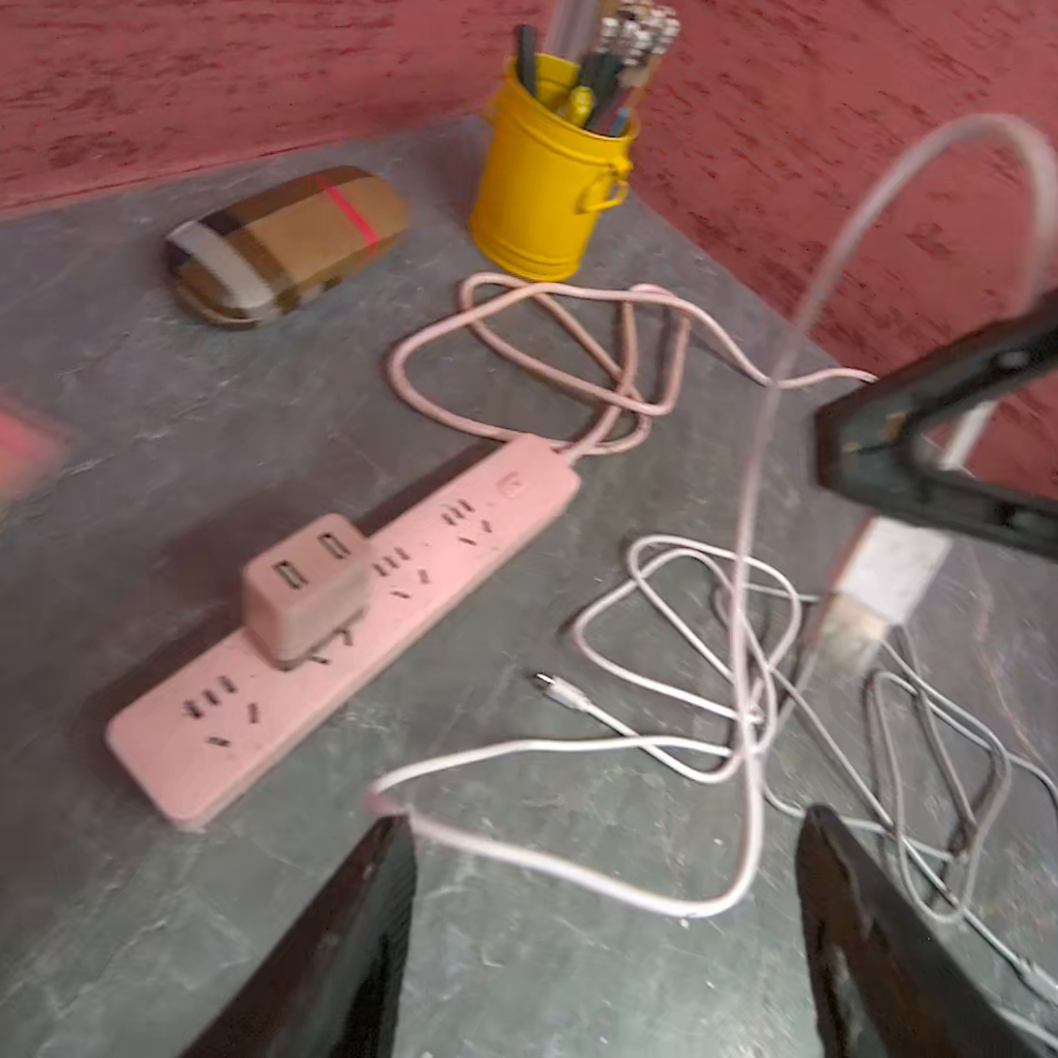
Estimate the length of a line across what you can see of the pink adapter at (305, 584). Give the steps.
Actual span ≈ 3.9 cm
Opposite edges: (278, 543), (337, 631)
Span in the image = √((337 - 278)² + (631 - 543)²) = 106 px
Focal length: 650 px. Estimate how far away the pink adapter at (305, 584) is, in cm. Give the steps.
Depth = focal length · actual span / span in the image = 650 · 3.9 / 106 = 23.9 cm
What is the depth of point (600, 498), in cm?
40.8
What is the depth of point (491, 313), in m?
0.443
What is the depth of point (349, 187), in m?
0.420
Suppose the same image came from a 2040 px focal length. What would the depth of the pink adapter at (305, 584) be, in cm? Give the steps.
Depth = focal length · actual span / span in the image = 2040 · 3.9 / 106 = 75.1 cm
